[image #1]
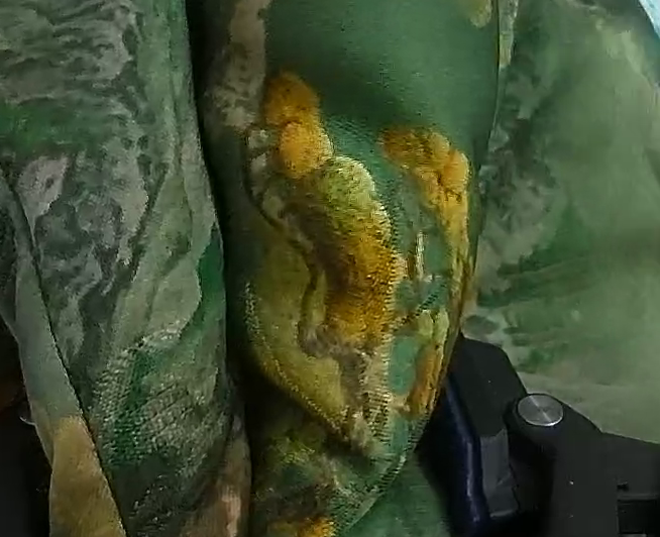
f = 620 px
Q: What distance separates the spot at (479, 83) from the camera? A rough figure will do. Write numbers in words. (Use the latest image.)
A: Seventy-two millimetres
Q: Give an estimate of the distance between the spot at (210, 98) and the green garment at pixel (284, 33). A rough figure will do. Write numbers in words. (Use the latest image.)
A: Twelve millimetres
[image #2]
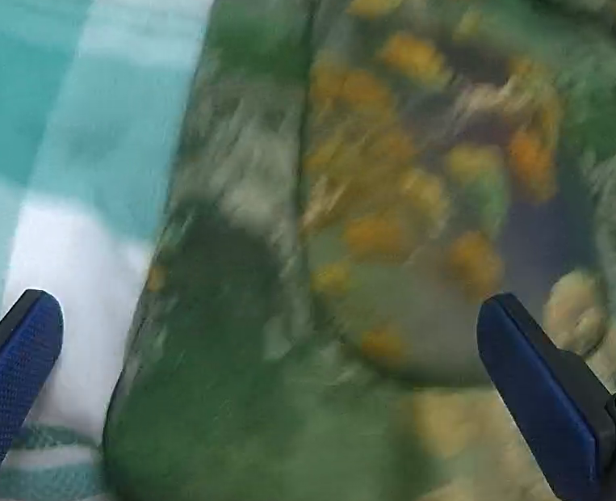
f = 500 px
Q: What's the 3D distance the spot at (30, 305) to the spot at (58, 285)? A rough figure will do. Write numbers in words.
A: Thirty-two millimetres
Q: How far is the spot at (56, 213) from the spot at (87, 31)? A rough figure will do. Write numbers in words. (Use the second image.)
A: Sixty-eight millimetres
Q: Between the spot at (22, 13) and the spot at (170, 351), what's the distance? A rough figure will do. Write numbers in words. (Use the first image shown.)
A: Forty-one millimetres
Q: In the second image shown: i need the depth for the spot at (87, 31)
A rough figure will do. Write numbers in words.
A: One hundred forty-seven millimetres
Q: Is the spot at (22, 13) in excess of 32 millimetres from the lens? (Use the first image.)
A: Yes
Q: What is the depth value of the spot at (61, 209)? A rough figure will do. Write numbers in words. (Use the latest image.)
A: One hundred thirty millimetres
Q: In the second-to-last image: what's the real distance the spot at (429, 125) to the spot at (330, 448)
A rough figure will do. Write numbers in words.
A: Forty millimetres
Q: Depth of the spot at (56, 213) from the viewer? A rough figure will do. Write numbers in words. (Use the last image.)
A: One hundred twenty-nine millimetres
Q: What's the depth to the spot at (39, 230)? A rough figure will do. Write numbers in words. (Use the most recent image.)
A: One hundred twenty-six millimetres
